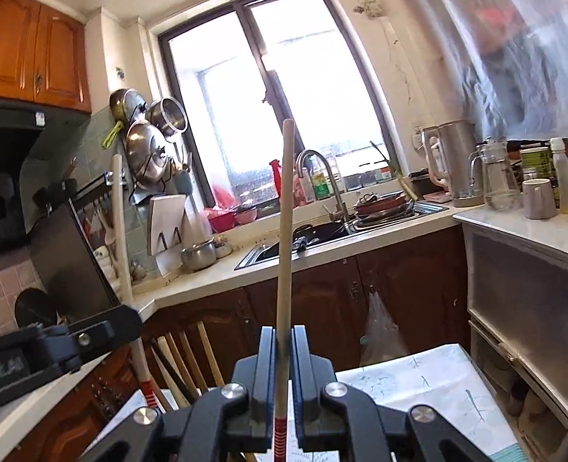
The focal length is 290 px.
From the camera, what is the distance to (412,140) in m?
1.238

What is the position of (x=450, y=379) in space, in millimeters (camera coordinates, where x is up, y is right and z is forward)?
(-199, 234, 306)

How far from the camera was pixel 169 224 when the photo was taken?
3.769 ft

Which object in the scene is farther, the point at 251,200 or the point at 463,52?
the point at 251,200

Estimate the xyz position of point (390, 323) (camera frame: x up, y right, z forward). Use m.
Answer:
(-0.285, 0.336, 0.814)

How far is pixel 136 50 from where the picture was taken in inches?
45.80

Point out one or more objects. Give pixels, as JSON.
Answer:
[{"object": "matching chopstick", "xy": [286, 219]}]

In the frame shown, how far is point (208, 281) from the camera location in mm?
927

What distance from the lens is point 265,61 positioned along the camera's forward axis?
1397 millimetres

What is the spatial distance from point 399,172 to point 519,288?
3.116 feet

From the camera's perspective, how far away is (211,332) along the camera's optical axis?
90.5 cm

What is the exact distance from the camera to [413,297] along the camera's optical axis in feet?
2.739

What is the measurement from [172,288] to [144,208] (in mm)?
354

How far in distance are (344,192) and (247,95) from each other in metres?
0.762

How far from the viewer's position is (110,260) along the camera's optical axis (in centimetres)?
99.5

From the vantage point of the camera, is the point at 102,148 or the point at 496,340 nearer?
the point at 496,340

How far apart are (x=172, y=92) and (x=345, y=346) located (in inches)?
61.63

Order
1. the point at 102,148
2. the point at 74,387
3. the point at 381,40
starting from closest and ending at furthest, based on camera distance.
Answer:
the point at 74,387 → the point at 102,148 → the point at 381,40
